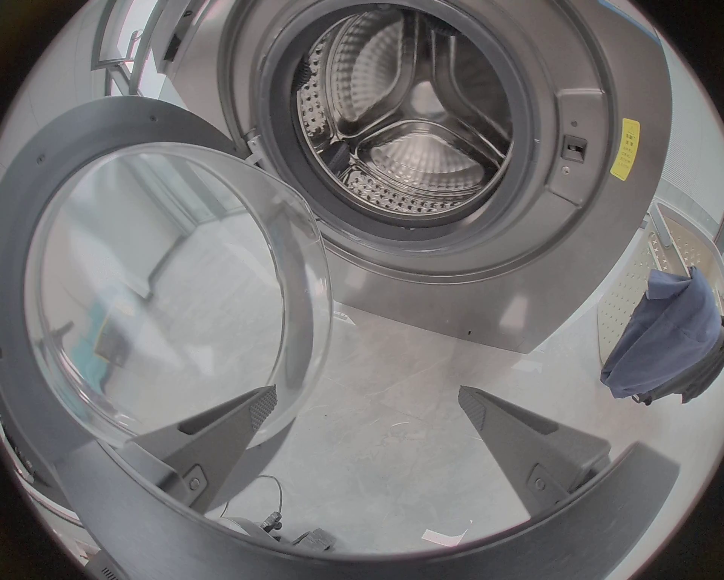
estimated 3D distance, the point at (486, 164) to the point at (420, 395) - 56.4cm
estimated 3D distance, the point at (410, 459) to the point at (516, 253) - 46.6cm
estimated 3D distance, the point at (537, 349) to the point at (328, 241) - 55.9cm
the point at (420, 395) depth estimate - 43.7cm
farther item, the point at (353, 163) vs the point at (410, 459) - the point at (353, 163)
